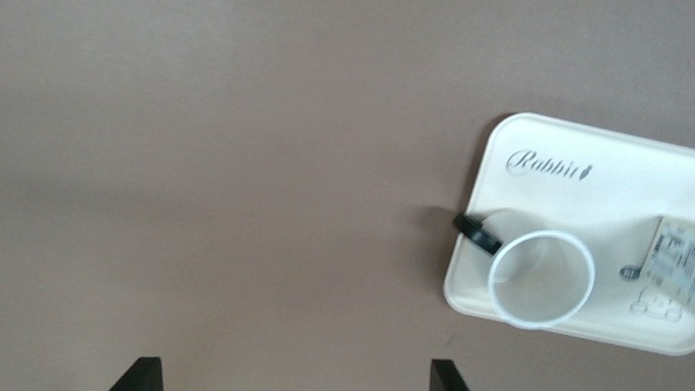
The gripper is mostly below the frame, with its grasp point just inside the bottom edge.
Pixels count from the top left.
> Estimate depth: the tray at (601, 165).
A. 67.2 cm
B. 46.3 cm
B.
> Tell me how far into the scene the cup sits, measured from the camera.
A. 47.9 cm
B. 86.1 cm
A.
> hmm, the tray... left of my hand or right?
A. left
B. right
B.
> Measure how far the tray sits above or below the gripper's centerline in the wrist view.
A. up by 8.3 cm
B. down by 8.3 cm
A.
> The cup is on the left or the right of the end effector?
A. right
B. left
A.
